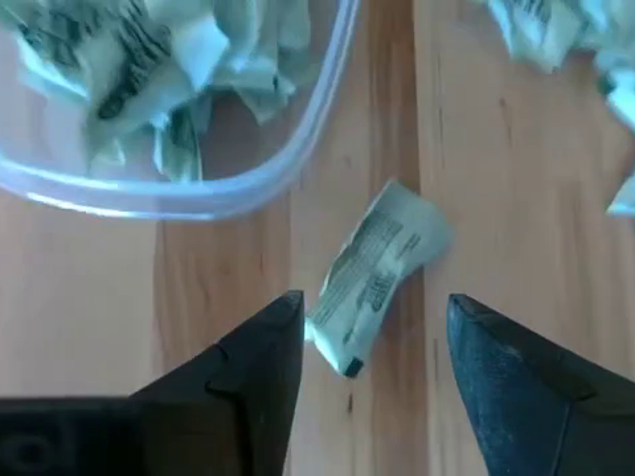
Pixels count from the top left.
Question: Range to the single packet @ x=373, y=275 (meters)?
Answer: 0.134 m

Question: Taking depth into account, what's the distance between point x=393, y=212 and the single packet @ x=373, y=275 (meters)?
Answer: 0.023 m

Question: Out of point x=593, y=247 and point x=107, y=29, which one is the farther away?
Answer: Point x=593, y=247

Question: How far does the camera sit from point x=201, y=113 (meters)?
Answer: 0.135 m

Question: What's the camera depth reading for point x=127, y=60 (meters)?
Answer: 0.115 m

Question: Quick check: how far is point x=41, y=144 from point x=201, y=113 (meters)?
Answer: 0.056 m

